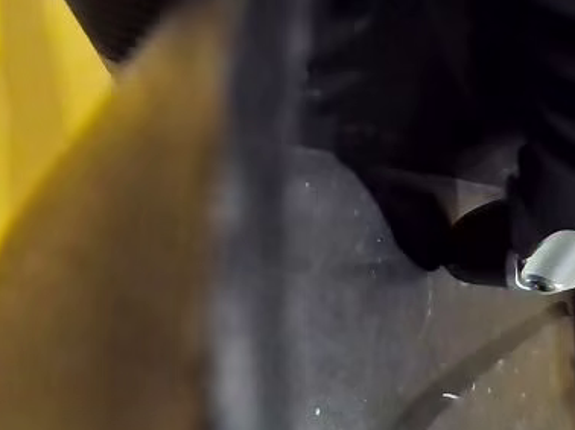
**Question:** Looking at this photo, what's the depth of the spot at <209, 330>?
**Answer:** The spot at <209, 330> sits about 6.2 cm away.

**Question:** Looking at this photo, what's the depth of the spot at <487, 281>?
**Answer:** The spot at <487, 281> sits about 9.1 cm away.

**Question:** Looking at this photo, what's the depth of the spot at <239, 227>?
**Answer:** The spot at <239, 227> sits about 6.9 cm away.

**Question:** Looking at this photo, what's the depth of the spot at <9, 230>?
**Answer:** The spot at <9, 230> sits about 8.9 cm away.

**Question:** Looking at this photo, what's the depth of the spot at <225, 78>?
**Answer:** The spot at <225, 78> sits about 6.8 cm away.

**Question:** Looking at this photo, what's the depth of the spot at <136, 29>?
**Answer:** The spot at <136, 29> sits about 7.0 cm away.

